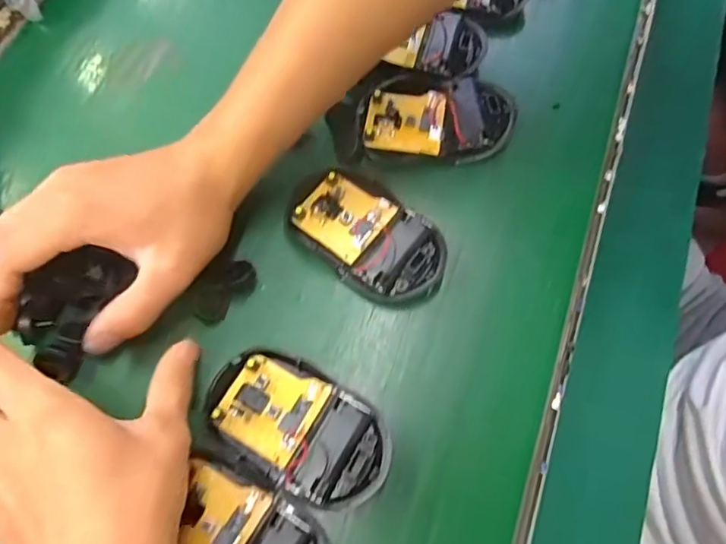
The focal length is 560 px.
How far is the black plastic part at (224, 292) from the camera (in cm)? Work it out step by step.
Edges: (194, 316), (250, 262)
Real span: about 4.3 cm
Span in the image = sqrt((250 - 194)^2 + (316 - 262)^2) = 78 px
Depth = focal length * real span / span in the image = 560 * 4.3 / 78 = 30.9 cm
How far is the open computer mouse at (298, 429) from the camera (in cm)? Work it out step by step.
Edges: (215, 377), (383, 483)
Real span: about 10.1 cm
Span in the image = sqrt((383 - 215)^2 + (483 - 377)^2) = 199 px
Depth = focal length * real span / span in the image = 560 * 10.1 / 199 = 28.4 cm
